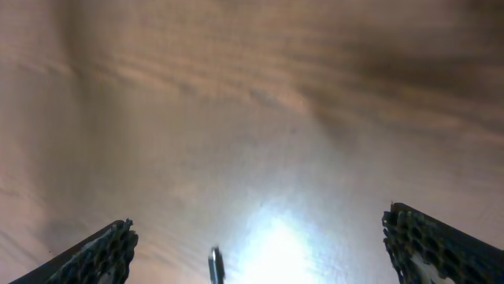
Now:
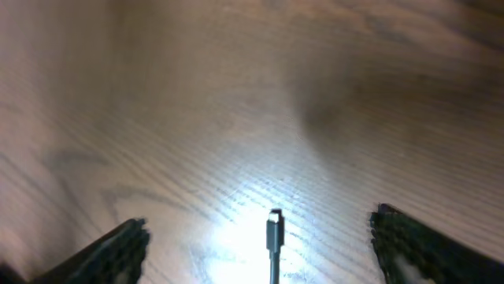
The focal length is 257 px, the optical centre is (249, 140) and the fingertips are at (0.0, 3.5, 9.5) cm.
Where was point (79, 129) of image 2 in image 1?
[63, 203]
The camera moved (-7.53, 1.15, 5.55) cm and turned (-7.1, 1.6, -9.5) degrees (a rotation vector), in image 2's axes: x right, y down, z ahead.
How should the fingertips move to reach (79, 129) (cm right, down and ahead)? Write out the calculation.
In image 1: (63, 203)
Lens distortion: small
Corrected for the turn = (63, 203) rotated by (7.1, -1.6, 9.5) degrees = (49, 139)
Parallax in x = 49 - 79 = -30 px
Pixels from centre = 49 - 249 = -200 px
Depth = (focal length * move right - pixels from centre * move ahead) / parallax = (257 * (-7.53) - (-200) * 5.55) / (-30) = (-1935.21 - (-1110)) / (-30) = -825.21 / (-30) = 27.5 cm
Right of the camera: about -18.5 cm
Down from the camera: about -1.2 cm
From the fingertips = (right, down, depth) - fingertips = (-18.5, -1.2, 27.5) - (0.0, 3.5, 9.5) = (-18.5, -4.7, 18.0) cm
Would closing now pinch that exact spot? no
